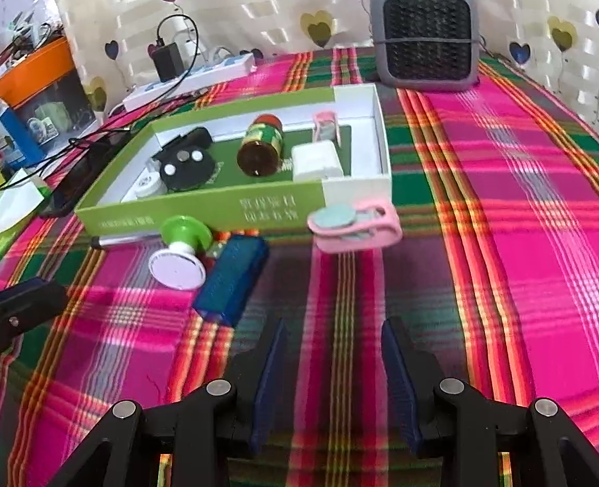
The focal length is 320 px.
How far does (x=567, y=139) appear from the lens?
0.705ft

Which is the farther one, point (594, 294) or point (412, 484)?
point (594, 294)

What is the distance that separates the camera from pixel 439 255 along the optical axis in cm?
16.3

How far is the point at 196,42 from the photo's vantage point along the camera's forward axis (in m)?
0.52

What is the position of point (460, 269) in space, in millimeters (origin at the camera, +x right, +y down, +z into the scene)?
(84, 14, 153)

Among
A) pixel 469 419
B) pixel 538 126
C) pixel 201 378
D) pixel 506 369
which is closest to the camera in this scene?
pixel 469 419

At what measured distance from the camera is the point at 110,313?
0.596ft

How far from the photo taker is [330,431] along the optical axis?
11.5 centimetres

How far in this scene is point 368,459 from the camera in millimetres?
103

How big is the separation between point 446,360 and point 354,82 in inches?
13.60

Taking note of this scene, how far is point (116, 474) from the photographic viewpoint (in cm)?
4.6

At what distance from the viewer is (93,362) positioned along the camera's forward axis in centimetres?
15.8

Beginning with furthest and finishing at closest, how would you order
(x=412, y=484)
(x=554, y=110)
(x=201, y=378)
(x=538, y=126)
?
(x=554, y=110)
(x=538, y=126)
(x=201, y=378)
(x=412, y=484)

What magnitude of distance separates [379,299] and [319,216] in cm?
5.4

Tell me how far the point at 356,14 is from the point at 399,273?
51.8 cm

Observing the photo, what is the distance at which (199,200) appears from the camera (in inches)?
7.44

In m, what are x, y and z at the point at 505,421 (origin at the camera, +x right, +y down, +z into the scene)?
(0.051, 0.046, 0.060)

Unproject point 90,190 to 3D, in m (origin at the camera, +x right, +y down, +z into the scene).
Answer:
(-0.179, -0.044, 0.230)

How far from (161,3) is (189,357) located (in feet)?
2.09

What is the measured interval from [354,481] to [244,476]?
45mm

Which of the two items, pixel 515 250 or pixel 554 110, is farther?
pixel 554 110

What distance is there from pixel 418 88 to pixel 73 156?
519mm
